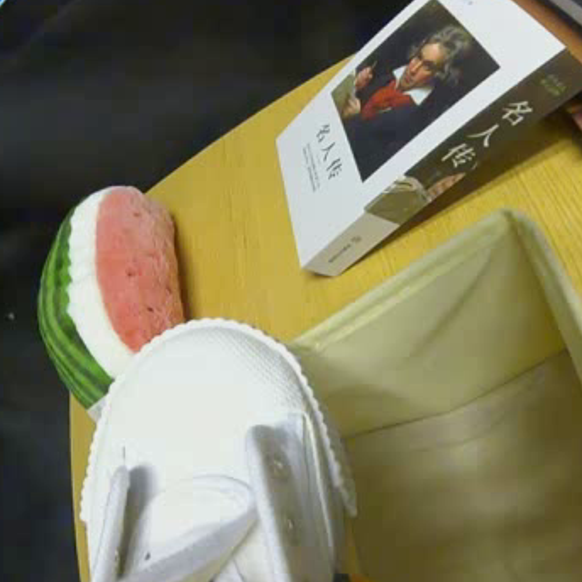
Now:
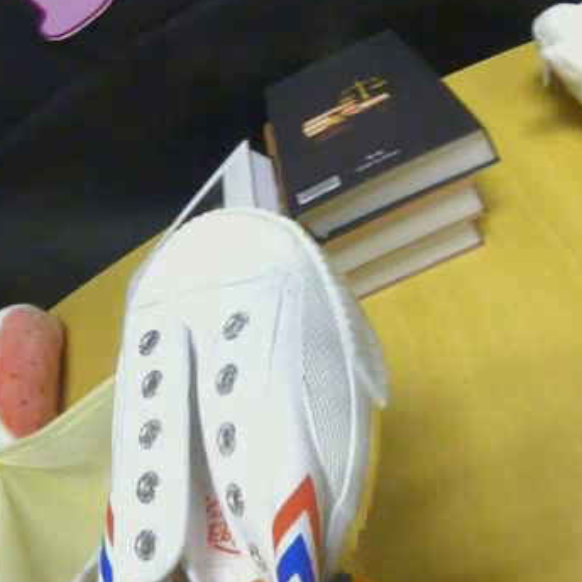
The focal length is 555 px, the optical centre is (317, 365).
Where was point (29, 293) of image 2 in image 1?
[124, 173]
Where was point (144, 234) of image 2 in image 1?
[272, 91]
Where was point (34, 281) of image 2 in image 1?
[121, 170]
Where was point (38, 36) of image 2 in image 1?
out of view
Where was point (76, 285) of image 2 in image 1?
[176, 171]
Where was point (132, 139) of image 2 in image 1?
out of view
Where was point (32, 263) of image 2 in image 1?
[119, 147]
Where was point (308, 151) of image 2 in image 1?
out of view
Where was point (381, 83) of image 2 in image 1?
out of view
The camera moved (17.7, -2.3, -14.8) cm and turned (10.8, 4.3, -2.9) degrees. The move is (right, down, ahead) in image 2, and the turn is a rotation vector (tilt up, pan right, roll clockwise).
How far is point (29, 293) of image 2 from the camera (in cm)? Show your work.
Match in image 1: (124, 173)
Lens distortion: too large to triangulate
Estimated depth: about 87.0 cm
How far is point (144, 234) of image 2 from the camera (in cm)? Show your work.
Match in image 1: (272, 91)
Lens distortion: too large to triangulate
Estimated depth: about 85.3 cm
